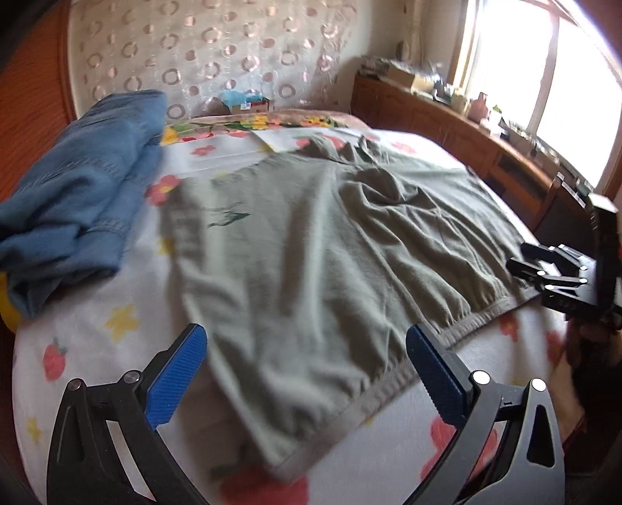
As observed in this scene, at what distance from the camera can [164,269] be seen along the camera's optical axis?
15.5cm

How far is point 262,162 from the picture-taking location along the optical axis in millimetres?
257

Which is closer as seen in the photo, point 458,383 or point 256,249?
point 458,383

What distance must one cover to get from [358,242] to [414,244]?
2.04 inches

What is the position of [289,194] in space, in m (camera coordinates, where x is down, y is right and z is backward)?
(-0.065, -0.016, -0.221)

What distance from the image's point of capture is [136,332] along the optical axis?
0.399 ft

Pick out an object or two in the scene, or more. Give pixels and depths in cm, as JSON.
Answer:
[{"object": "flower-print bed sheet", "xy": [116, 318], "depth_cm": 12.4}]

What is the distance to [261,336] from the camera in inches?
5.10

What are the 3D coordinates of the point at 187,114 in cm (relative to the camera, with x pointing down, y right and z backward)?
(-113.0, -90.1, -141.4)

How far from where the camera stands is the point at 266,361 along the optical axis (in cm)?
11.9

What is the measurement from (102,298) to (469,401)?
0.715ft

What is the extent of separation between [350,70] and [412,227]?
2.145m

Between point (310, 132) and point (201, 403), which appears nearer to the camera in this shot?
point (201, 403)

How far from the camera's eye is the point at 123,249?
15.6cm

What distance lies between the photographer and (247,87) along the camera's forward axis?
144.4 cm

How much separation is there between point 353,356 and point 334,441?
0.051 meters

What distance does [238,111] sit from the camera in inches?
54.39
